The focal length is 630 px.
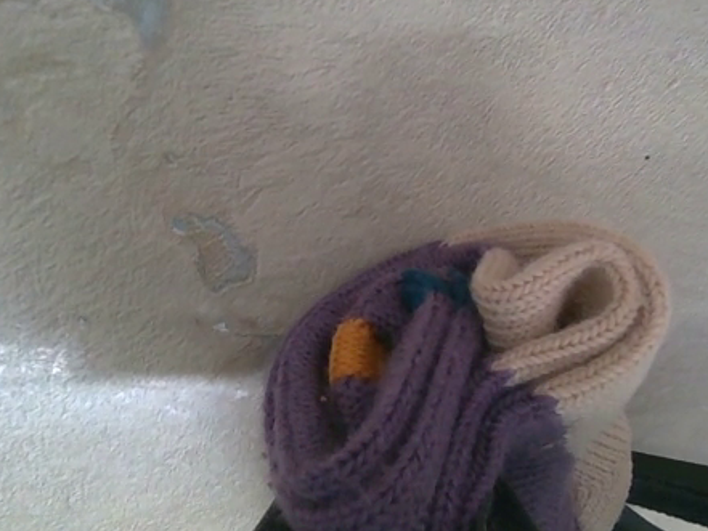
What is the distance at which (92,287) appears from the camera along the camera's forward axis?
3.72 inches

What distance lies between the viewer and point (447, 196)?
0.11 meters

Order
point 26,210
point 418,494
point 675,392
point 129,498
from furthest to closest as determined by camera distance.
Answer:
point 675,392 → point 129,498 → point 26,210 → point 418,494

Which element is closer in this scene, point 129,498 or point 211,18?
point 211,18

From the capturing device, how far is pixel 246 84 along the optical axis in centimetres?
8.9

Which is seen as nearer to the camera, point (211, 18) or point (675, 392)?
point (211, 18)

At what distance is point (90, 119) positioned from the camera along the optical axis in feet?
0.28

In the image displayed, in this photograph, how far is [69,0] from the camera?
0.08 meters

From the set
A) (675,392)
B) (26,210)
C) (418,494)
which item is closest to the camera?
(418,494)

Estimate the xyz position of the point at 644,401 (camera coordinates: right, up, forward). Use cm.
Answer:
(6.7, -3.2, 14.1)

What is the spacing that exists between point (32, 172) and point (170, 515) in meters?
0.07

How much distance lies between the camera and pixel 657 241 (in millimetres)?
123

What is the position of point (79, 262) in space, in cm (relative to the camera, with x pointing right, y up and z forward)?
(-4.0, 0.0, 9.3)

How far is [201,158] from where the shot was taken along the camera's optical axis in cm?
9.2

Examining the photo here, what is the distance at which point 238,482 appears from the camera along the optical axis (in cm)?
11.7

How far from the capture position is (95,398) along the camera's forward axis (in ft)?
0.33

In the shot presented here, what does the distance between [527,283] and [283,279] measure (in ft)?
0.14

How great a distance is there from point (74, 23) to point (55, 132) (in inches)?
0.57

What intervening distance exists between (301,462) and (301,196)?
0.145 ft

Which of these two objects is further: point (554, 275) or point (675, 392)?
point (675, 392)

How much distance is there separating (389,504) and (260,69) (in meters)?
0.06

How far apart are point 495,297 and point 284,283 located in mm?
39

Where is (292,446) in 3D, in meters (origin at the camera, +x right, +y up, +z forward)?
(-0.007, -0.021, 0.071)
